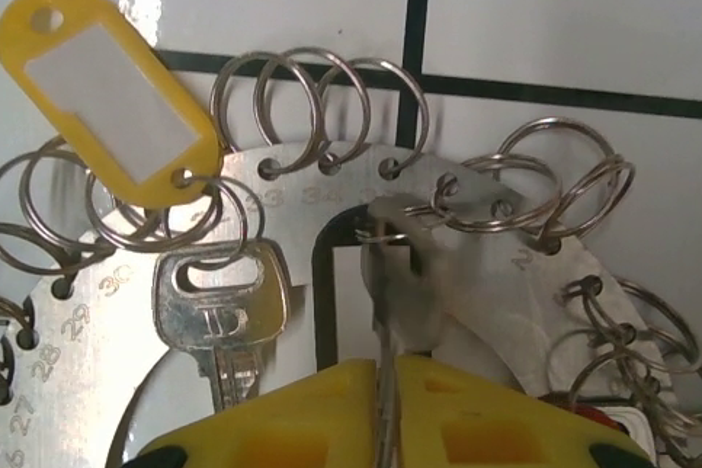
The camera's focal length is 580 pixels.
Query: Please give the three-axis offset from the jaws to the yellow tag near (106, 99). Measure in centimetres. Count right and up and forward as positive.
Result: -5.2, 3.7, 3.4
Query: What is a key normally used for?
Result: A key is normally used to open or close a lock.
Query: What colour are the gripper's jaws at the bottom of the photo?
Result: Yellow
Query: Current distance from fingertips to the silver key near (223, 308) in centimetres?
Result: 3.7
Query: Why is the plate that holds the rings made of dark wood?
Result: The plate isn't dark wood; it is silver-coloured metal.
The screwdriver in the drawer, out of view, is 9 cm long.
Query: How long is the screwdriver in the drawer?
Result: 9 cm
